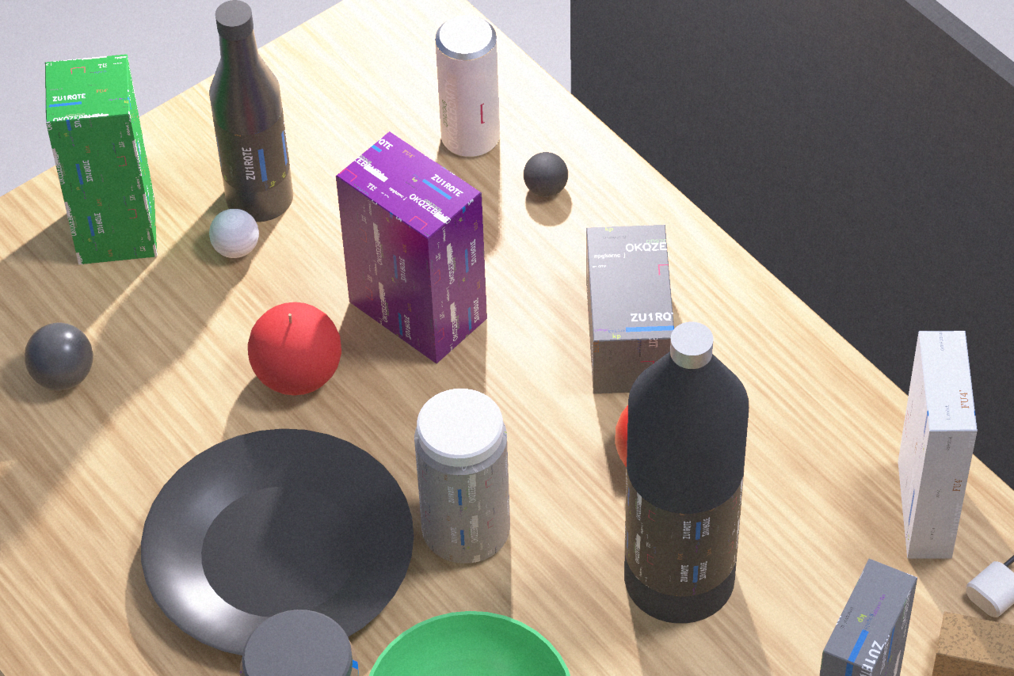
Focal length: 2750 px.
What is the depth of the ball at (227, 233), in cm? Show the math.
Physical span: about 4.2 cm
Edge pixels: (209, 233), (258, 233)
Span in pixels = 258 - 209 = 49 px
Depth = focal length * physical span / span in pixels = 2750 * 4.2 / 49 = 235.7 cm
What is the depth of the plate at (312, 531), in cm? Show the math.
Physical span: about 21.7 cm
Edge pixels: (141, 561), (411, 515)
Span in pixels = sqrt((411 - 141)^2 + (561 - 515)^2) = 274 px
Depth = focal length * physical span / span in pixels = 2750 * 21.7 / 274 = 217.8 cm
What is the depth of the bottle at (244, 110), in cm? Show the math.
Physical span: about 5.9 cm
Edge pixels: (212, 116), (281, 105)
Span in pixels = sqrt((281 - 212)^2 + (116 - 105)^2) = 70 px
Depth = focal length * physical span / span in pixels = 2750 * 5.9 / 70 = 231.8 cm
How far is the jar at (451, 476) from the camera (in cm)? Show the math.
Physical span: about 7.0 cm
Edge pixels: (418, 478), (508, 473)
Span in pixels = sqrt((508 - 418)^2 + (478 - 473)^2) = 90 px
Depth = focal length * physical span / span in pixels = 2750 * 7.0 / 90 = 213.9 cm
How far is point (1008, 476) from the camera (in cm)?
262.4
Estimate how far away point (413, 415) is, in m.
2.284
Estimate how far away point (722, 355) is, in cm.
231.4
